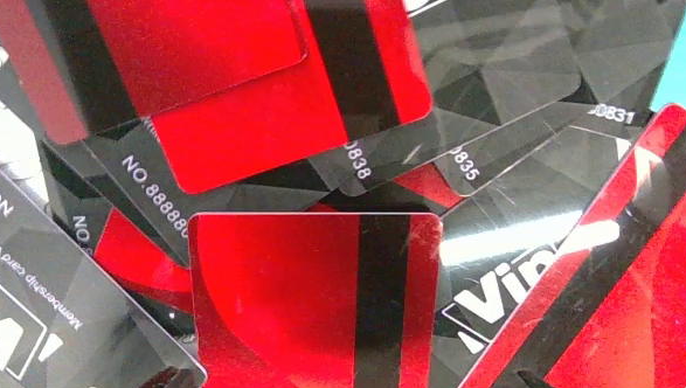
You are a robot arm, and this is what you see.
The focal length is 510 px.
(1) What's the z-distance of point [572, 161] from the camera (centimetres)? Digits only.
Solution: 11.1
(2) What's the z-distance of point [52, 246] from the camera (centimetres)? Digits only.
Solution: 10.6
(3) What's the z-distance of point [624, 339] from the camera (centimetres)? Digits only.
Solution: 12.3
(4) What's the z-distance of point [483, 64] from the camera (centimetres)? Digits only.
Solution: 10.3
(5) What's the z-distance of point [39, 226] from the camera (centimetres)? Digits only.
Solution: 10.5
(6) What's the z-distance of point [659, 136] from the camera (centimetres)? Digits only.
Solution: 11.1
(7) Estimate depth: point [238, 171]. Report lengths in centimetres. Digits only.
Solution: 10.4
